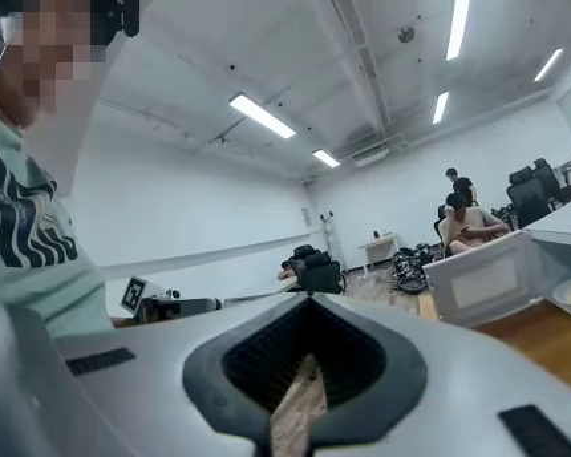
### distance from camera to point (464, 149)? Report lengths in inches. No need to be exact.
134 inches

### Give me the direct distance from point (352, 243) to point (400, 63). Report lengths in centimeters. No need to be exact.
458 centimeters

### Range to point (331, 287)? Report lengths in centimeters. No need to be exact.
243 centimeters

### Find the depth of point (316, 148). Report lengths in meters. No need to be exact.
4.55 meters

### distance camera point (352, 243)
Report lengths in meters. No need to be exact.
5.58 meters

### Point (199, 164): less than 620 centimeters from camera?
yep

